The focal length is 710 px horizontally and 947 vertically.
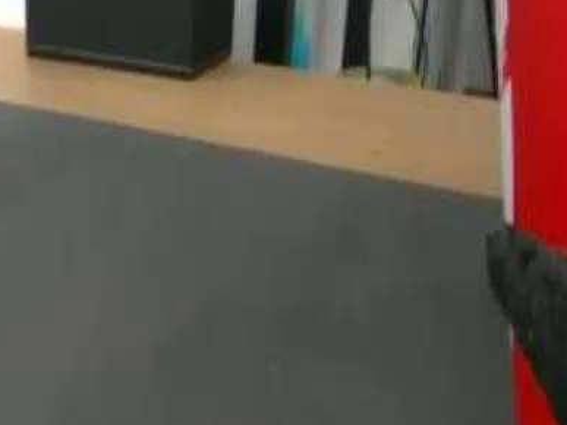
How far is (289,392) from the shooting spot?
0.310 meters

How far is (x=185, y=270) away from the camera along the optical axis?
0.390m

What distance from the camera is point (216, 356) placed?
0.327 meters

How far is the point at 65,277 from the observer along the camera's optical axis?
370mm

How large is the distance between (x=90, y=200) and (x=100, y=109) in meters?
0.185

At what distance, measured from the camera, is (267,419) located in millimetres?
293

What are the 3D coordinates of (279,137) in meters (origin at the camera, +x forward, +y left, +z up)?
(0.599, 0.006, 0.046)

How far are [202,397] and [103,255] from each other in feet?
0.403

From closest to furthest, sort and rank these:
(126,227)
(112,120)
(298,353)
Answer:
(298,353)
(126,227)
(112,120)

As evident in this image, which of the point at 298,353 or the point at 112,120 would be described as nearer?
the point at 298,353

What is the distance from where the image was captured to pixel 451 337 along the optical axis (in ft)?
1.189

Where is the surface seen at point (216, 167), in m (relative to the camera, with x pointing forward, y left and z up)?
(0.522, 0.050, 0.024)

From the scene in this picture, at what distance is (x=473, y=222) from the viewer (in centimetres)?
48.3

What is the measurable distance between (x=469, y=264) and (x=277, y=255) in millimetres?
107

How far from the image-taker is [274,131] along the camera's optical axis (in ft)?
2.013

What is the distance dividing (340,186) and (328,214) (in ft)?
0.144

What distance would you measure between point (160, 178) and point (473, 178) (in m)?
0.226

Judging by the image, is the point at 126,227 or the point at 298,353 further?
the point at 126,227

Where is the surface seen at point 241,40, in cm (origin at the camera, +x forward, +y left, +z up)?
(104.3, 6.5, 18.4)

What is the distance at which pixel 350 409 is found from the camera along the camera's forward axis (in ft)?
1.003

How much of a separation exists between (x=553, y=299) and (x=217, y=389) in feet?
0.676

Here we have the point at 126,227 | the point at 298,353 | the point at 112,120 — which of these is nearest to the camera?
the point at 298,353
